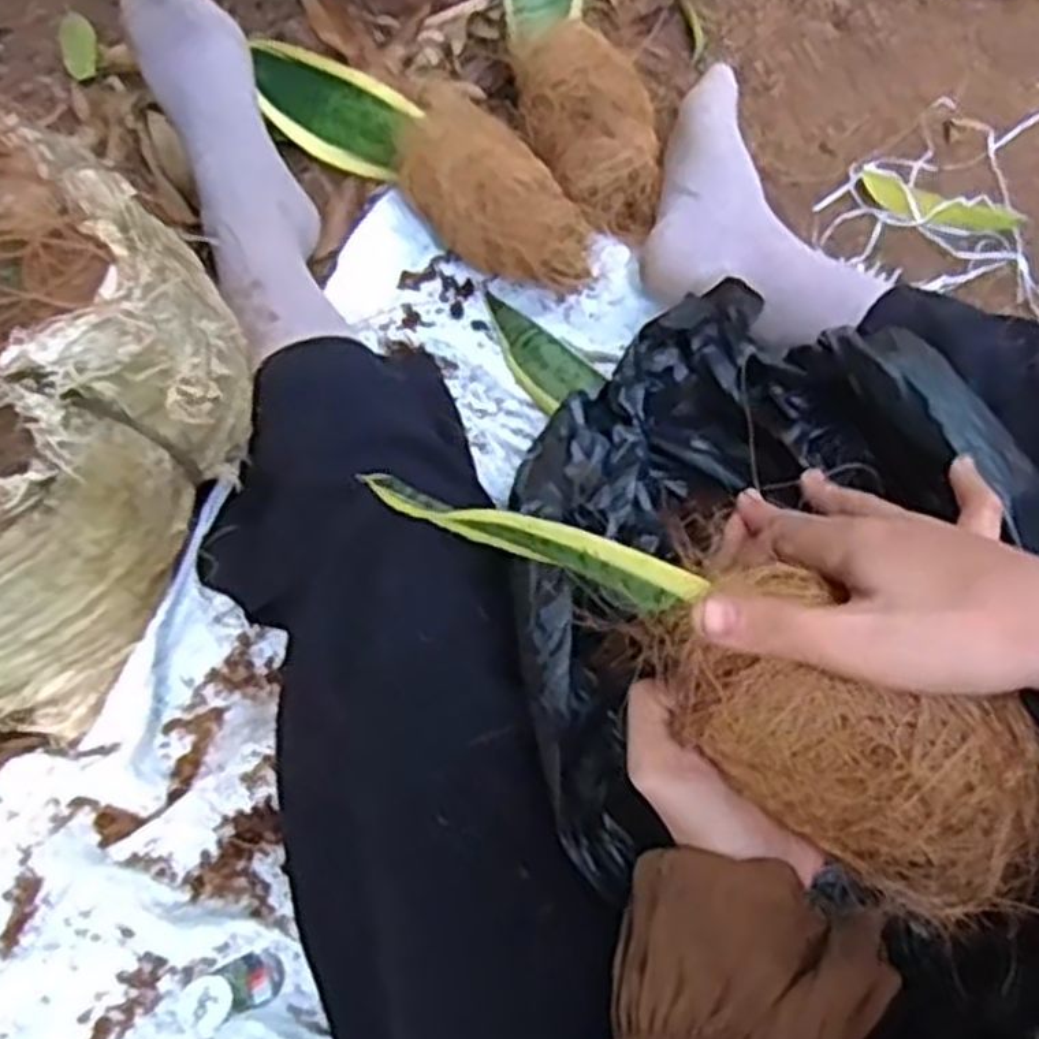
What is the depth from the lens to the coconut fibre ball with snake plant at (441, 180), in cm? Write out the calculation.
Edges: (251, 39), (591, 275)
Physical size across the line of sight ≈ 31.9 cm
Size in the image = √((591 - 251)² + (275 - 39)²) = 414 px
Focal length ≈ 1070 px
Distance = focal length × physical size / size in the image = 1070 × 31.9 / 414 = 82.4 cm
